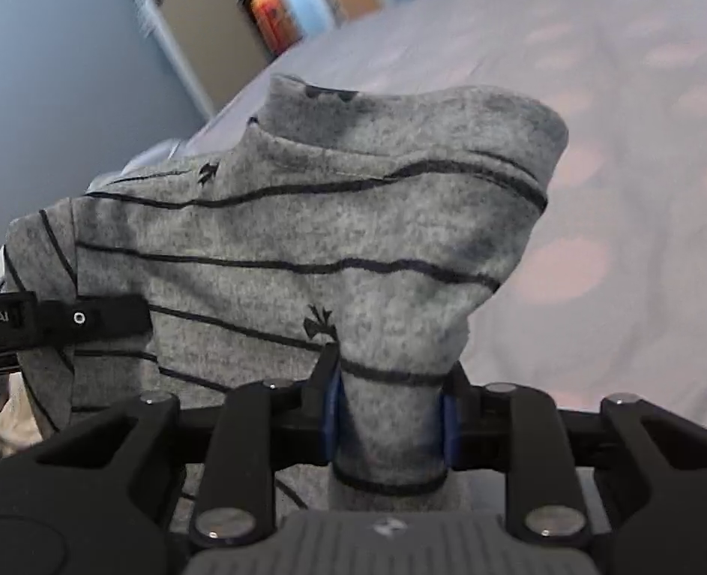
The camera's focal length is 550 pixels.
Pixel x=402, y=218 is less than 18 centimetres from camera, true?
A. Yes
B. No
A.
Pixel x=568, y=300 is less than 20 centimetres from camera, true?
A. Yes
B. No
B.
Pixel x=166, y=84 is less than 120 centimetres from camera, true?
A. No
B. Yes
A.
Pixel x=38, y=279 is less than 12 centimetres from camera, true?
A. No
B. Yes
A.
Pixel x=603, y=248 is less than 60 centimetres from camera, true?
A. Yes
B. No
A.
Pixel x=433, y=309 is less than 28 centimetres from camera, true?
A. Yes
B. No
A.
